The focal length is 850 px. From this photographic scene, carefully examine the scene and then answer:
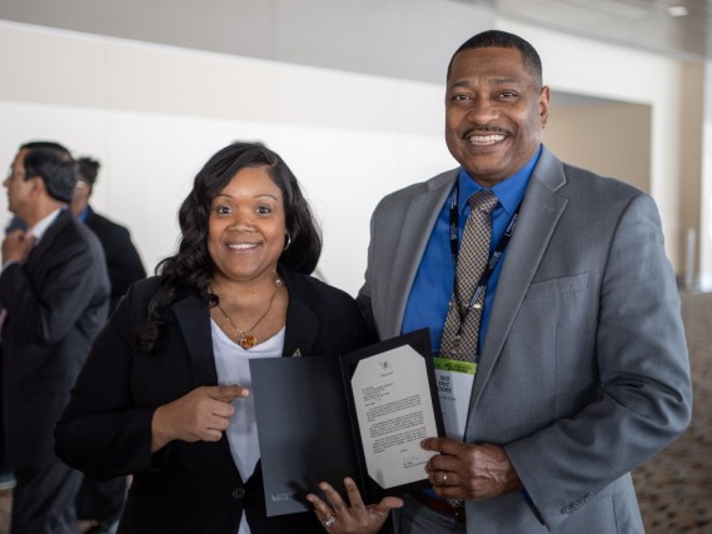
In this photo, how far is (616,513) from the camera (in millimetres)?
1936

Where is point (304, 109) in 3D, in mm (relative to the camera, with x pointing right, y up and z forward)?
(-478, 1469, 7951)

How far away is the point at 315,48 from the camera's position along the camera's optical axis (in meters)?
8.10

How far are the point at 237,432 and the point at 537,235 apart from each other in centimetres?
83

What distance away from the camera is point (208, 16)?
7335 millimetres

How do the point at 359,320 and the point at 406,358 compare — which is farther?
the point at 359,320

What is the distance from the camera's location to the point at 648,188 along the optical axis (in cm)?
1708

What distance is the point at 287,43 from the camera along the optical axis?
309 inches

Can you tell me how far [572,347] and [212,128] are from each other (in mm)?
6006

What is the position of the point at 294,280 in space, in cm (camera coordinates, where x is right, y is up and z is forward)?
(-16, -4, 219)

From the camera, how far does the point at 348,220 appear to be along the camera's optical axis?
26.9 feet

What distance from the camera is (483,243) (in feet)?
6.59

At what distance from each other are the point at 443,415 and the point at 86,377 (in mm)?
833

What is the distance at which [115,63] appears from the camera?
6885mm

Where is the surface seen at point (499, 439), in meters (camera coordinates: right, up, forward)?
(0.31, -0.38, 1.86)

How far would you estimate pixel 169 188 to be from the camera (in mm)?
7311

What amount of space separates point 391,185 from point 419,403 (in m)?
7.05

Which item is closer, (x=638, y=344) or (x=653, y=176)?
(x=638, y=344)

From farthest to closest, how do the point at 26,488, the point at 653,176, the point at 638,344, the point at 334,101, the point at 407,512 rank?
the point at 653,176 → the point at 334,101 → the point at 26,488 → the point at 407,512 → the point at 638,344

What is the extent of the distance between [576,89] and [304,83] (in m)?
8.36

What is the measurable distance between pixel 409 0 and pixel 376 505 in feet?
25.7

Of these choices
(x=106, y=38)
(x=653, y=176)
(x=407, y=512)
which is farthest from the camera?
(x=653, y=176)

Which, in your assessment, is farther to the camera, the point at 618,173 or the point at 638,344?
the point at 618,173
